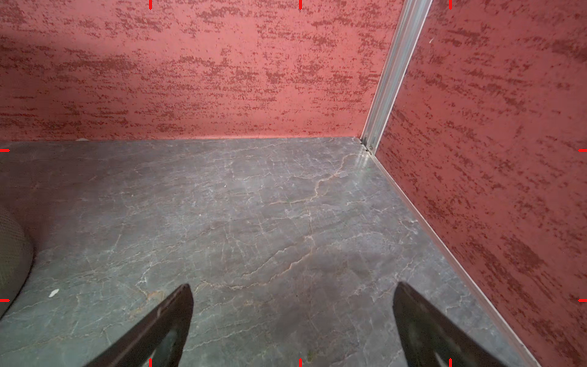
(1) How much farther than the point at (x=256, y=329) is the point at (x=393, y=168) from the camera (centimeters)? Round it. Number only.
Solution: 27
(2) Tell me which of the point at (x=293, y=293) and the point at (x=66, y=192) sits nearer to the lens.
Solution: point at (x=293, y=293)
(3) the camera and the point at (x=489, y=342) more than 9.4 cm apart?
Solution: Yes.
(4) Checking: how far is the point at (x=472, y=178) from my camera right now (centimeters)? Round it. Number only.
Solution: 30
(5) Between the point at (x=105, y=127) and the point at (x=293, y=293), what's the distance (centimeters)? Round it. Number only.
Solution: 47
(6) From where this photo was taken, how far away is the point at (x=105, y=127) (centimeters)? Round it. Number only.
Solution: 42
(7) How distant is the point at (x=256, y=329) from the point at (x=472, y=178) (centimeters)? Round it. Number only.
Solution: 34
